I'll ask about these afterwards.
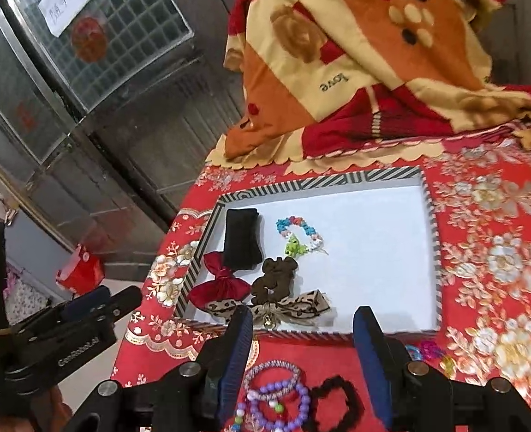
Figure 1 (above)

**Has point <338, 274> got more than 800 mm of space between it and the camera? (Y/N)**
N

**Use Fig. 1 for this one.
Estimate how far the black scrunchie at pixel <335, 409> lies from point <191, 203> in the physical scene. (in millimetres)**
472

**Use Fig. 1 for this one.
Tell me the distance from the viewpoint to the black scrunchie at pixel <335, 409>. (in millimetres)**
229

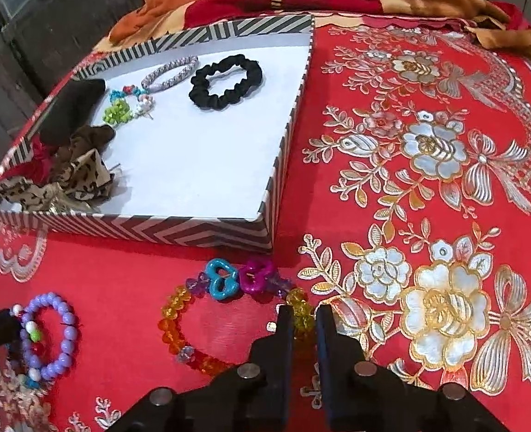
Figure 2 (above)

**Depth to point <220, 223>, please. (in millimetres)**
120

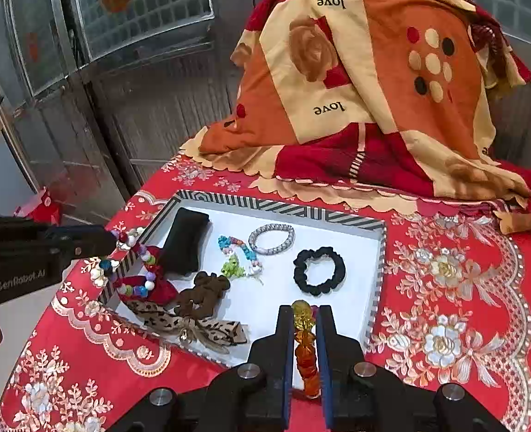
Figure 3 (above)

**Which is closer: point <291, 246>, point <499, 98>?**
point <291, 246>

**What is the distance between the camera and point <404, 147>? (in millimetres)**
432

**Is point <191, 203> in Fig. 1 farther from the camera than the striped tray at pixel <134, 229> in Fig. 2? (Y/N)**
Y

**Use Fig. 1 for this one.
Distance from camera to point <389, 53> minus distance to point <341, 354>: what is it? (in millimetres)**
161

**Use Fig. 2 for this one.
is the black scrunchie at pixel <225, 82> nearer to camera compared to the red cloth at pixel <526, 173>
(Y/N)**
N

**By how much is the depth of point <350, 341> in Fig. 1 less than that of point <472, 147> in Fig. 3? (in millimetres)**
132

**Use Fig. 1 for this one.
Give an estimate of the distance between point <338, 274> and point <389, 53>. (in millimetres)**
409

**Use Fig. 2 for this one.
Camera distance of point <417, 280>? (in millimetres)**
122

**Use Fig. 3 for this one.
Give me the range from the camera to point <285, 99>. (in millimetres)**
528

